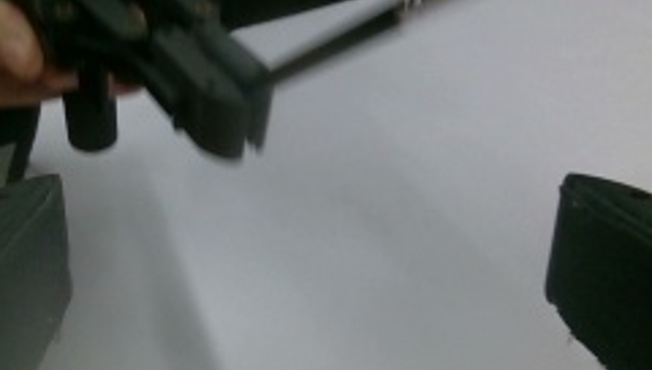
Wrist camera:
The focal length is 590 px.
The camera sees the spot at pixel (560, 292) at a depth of 9.7 centimeters.
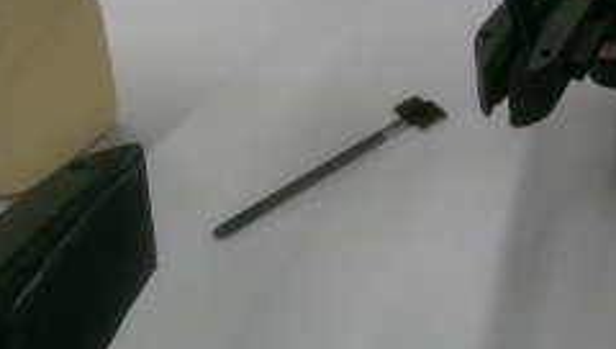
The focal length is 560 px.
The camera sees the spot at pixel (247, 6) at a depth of 42.9 centimeters.
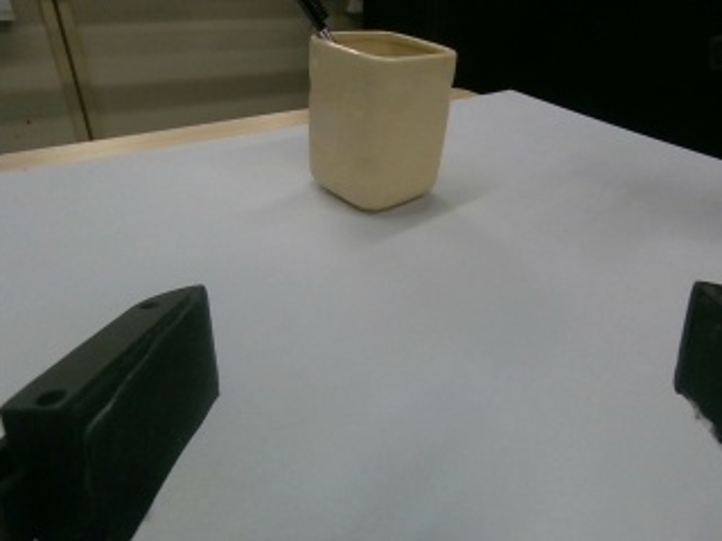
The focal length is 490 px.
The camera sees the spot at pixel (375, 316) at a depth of 27.0 centimeters.
